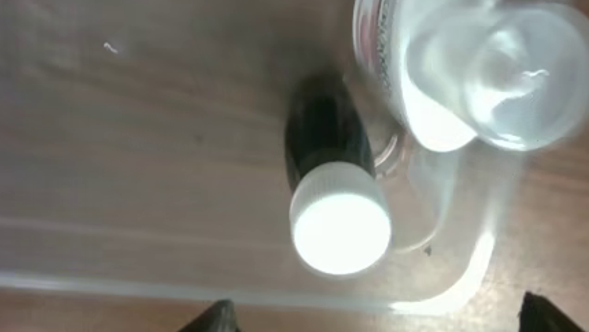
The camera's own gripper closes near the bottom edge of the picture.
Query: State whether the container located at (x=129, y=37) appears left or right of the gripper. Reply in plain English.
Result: I'd say left.
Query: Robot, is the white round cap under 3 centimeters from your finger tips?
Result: no
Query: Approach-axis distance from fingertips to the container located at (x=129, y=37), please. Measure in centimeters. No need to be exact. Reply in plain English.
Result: I'd say 15 centimeters.
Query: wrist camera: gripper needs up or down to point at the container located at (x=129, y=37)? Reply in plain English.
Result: I'd say up.
